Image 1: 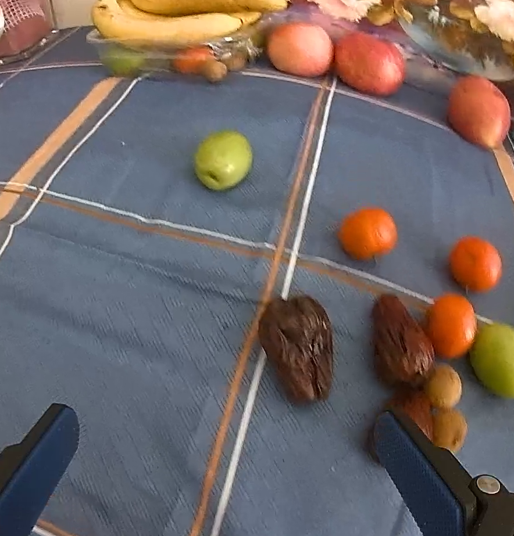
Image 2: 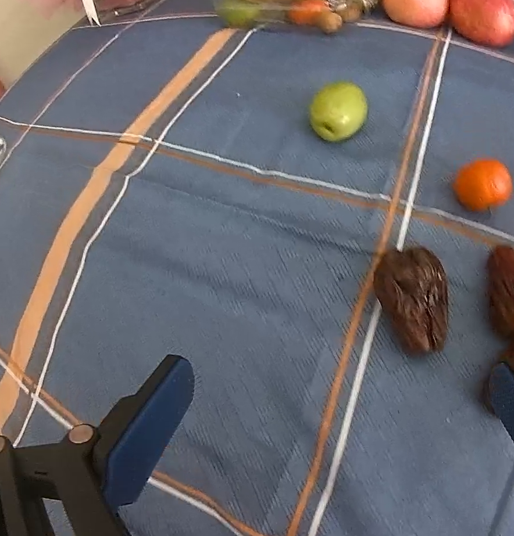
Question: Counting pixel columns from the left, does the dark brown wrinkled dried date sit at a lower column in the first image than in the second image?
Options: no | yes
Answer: yes

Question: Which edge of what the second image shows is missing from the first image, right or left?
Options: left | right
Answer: left

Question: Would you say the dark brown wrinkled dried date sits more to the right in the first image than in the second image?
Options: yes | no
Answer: no

